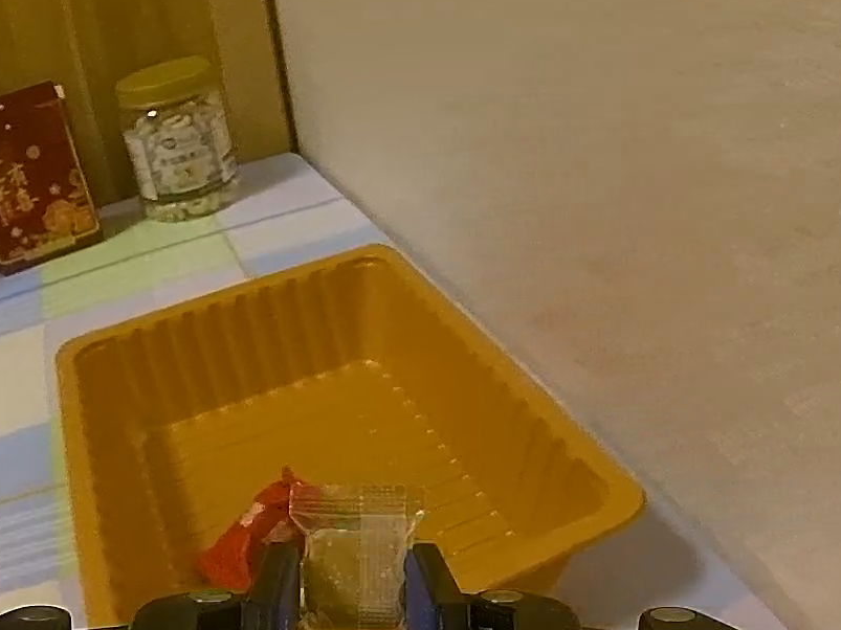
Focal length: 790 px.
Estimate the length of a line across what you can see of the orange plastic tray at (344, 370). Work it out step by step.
Actual size ≈ 23.2 cm
Opposite edges: (65, 448), (560, 409)
Size in pixels = √((560 − 65)² + (448 − 409)²) = 497 px
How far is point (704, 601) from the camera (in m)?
0.308
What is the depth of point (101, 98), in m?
0.729
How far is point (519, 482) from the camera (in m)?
0.353
